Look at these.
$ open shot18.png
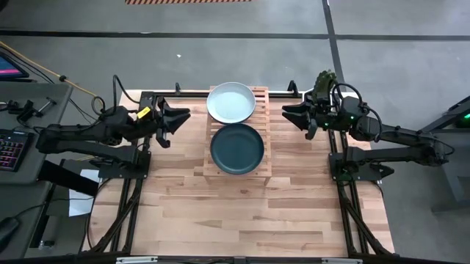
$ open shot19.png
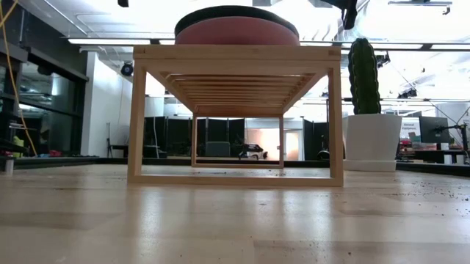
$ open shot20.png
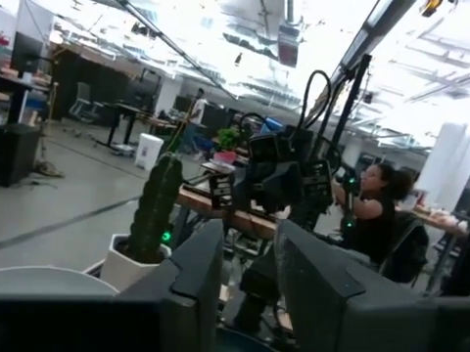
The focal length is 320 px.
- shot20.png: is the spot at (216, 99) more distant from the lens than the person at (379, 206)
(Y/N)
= Y
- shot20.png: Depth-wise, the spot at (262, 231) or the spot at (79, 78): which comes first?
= spot at (262, 231)
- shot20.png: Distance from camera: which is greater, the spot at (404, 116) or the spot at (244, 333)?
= spot at (404, 116)
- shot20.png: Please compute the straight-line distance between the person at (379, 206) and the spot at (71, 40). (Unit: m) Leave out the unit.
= 5.62
